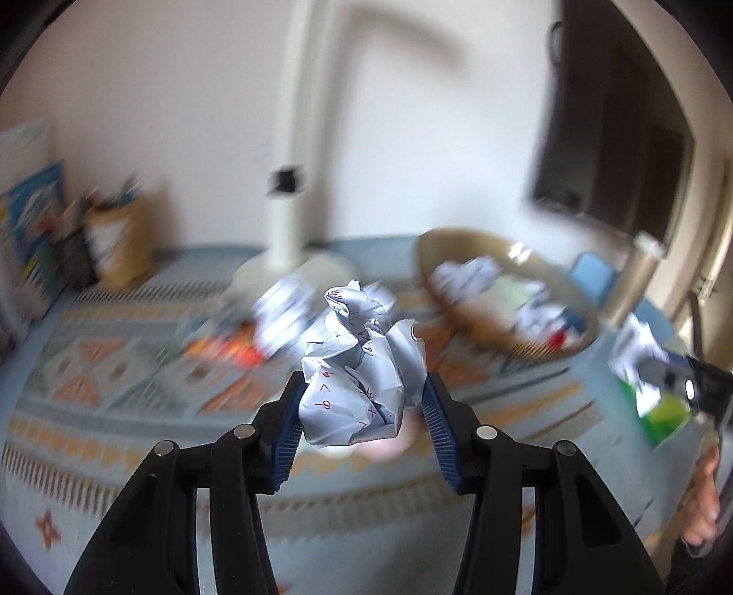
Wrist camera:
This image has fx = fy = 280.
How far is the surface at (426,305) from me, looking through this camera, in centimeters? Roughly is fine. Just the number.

37

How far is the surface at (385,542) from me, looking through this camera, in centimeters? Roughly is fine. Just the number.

14

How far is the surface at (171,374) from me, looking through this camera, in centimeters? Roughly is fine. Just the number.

22

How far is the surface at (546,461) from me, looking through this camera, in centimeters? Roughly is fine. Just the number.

6

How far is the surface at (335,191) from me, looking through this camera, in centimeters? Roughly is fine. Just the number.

39

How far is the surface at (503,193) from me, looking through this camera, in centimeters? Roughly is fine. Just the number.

45

